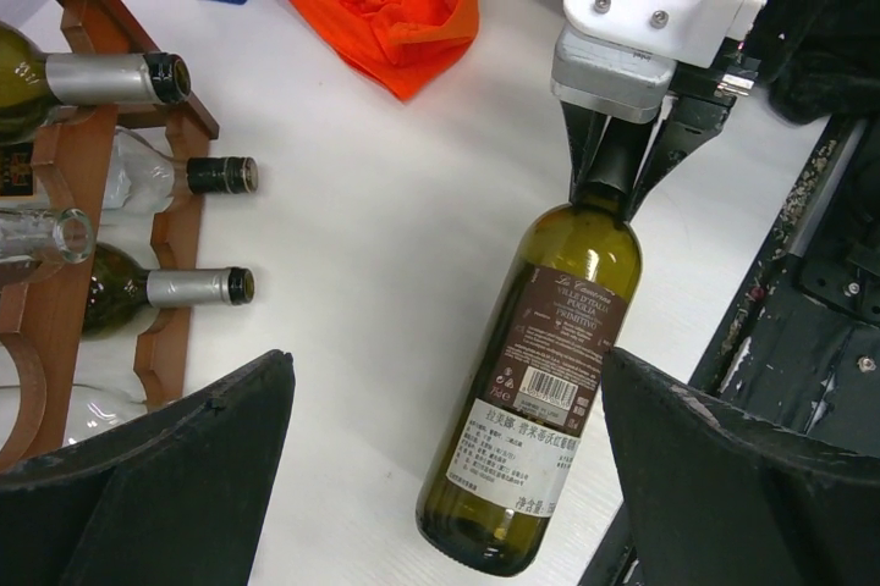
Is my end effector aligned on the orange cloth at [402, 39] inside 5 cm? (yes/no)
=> no
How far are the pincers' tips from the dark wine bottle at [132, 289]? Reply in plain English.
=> The separation between the fingertips and the dark wine bottle at [132, 289] measures 31.6 cm.
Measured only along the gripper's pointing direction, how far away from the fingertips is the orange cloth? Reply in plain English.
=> Along where the gripper points, the separation between its tips and the orange cloth is 33.1 cm.
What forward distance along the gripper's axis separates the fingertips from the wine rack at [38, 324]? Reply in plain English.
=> The gripper's remaining advance to be level with the wine rack is 8.1 cm.
